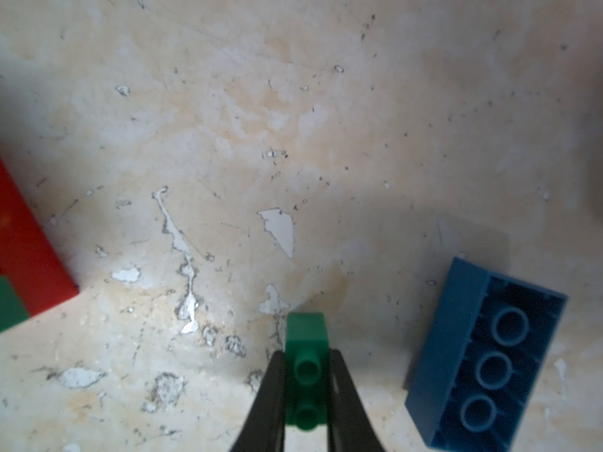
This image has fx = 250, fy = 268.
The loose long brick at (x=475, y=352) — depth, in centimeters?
9.4 centimeters
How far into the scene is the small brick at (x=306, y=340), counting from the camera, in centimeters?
8.6 centimeters
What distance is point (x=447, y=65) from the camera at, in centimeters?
9.8 centimeters
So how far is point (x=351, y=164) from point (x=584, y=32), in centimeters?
10.4 centimeters
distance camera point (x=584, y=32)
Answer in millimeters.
99 millimeters
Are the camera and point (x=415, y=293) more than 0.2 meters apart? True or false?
false
